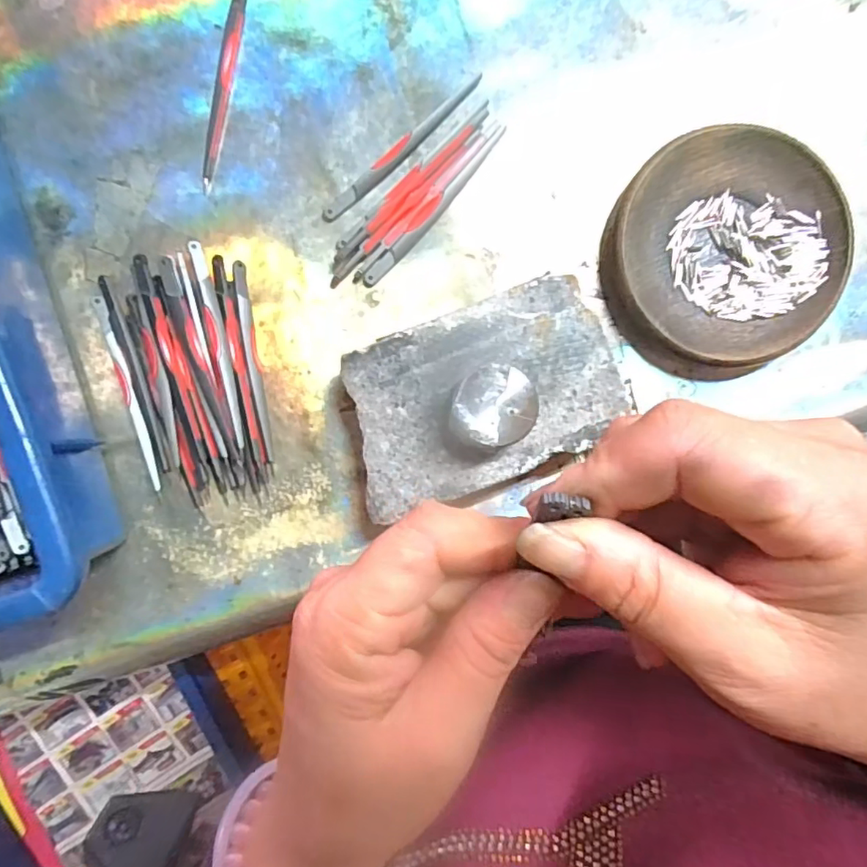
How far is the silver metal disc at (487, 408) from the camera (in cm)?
23.9
